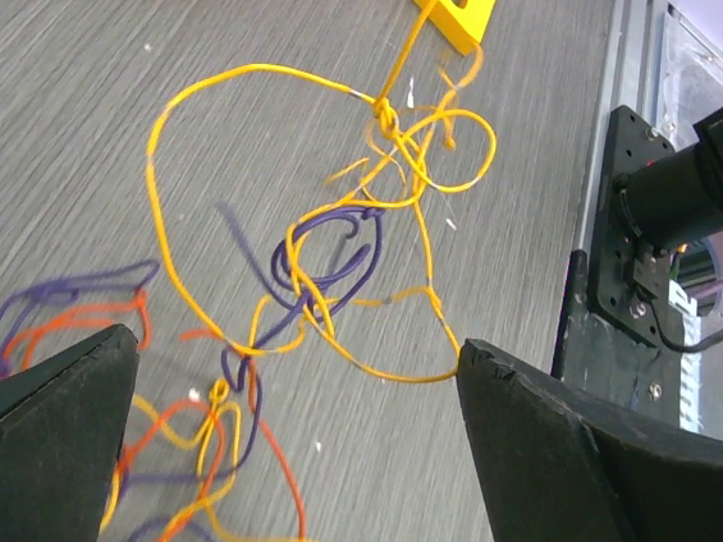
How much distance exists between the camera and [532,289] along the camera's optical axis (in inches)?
14.19

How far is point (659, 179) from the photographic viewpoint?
1.309 ft

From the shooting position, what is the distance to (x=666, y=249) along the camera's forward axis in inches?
16.57

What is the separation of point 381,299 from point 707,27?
54.7cm

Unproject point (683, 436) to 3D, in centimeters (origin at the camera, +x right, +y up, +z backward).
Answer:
(4.5, -2.3, -8.1)

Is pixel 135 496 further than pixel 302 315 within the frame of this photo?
No

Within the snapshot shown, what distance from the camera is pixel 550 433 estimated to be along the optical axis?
0.306ft

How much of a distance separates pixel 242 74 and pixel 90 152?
3.81 inches

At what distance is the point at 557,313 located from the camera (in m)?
0.366

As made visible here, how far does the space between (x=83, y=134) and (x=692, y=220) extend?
378 millimetres

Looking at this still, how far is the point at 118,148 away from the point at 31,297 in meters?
0.079

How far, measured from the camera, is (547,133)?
425mm

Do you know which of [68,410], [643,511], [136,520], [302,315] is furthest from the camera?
[302,315]

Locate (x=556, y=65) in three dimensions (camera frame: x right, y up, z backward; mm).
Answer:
(155, 165, -462)

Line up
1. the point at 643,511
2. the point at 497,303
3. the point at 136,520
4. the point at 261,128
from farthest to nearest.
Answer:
1. the point at 497,303
2. the point at 261,128
3. the point at 136,520
4. the point at 643,511

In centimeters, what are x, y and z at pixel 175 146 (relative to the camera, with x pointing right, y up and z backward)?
(-9.0, 6.0, -26.0)

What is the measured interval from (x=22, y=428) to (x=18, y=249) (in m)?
0.156

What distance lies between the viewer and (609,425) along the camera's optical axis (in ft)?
0.282

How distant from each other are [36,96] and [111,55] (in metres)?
0.044

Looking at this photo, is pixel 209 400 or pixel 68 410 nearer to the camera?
pixel 68 410

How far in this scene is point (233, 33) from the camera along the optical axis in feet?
0.985

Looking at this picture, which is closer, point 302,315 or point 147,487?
point 147,487

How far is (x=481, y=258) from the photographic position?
1.134 ft
